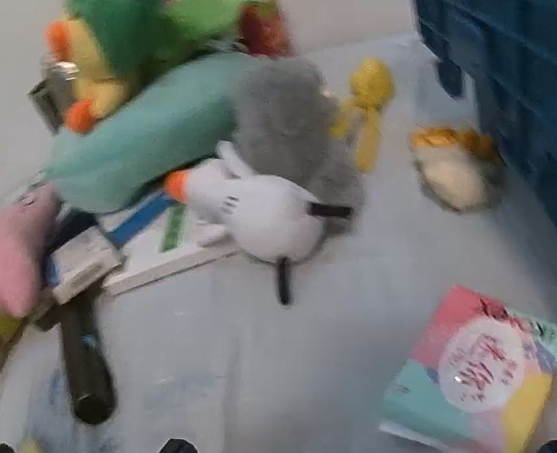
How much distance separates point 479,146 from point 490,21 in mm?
165

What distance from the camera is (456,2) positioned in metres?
0.20

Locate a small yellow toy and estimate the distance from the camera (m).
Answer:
[365, 102], 0.425 m

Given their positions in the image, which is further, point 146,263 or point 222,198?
point 146,263

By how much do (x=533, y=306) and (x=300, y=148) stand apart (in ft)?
0.65

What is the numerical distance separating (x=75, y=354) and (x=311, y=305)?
0.692 ft

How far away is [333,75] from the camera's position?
559mm

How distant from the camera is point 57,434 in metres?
0.29

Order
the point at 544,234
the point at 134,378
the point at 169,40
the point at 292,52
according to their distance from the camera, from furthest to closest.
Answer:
1. the point at 292,52
2. the point at 169,40
3. the point at 134,378
4. the point at 544,234

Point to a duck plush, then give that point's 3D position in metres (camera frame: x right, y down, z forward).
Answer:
(125, 27), at (-0.129, -0.165, 0.284)

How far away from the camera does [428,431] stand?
6.25 inches

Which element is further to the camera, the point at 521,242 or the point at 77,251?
the point at 77,251

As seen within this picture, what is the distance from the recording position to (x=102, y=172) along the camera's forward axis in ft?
1.13

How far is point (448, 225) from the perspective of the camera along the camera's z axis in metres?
0.29

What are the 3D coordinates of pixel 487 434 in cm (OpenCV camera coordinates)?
(9.1, 9.0, 14.4)

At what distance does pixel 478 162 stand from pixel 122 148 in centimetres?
30.0

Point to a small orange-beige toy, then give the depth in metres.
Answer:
(454, 165), 0.291 metres

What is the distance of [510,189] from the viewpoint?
0.978ft

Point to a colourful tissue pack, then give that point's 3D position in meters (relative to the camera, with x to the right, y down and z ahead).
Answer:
[474, 379], at (0.091, 0.069, 0.163)

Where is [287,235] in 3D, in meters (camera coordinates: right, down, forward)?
(0.006, 0.006, 0.278)

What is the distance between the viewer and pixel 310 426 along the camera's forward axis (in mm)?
220
